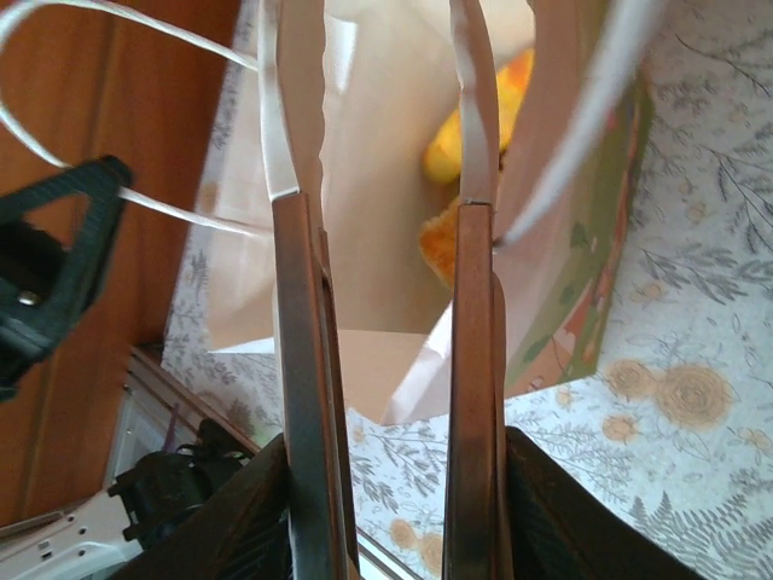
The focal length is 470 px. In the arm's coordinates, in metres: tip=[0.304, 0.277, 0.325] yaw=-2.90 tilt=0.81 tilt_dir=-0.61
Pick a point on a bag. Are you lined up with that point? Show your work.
Bag: pixel (390, 71)
Going straight down, the gripper lands at: (398, 451)
Error right in the picture ≈ -0.079 m
Error up in the picture ≈ 0.167 m
Picture right, in the arm's axes = (cos(yaw), sin(yaw)) = (cos(-2.90), sin(-2.90)) = (-0.971, -0.239)
Picture up, in the arm's axes = (-sin(yaw), cos(yaw)) = (0.239, -0.971)
Move = error right × picture right + error up × picture up = -0.079 × (-0.971, -0.239) + 0.167 × (0.239, -0.971) = (0.117, -0.143) m
Target = tip + move = (0.304, 0.277) + (0.117, -0.143) = (0.421, 0.134) m
Distance to move = √(0.117² + (-0.143)²) = 0.185 m
Lined up (within 0.02 m)? 0.185 ≥ 0.02, so no
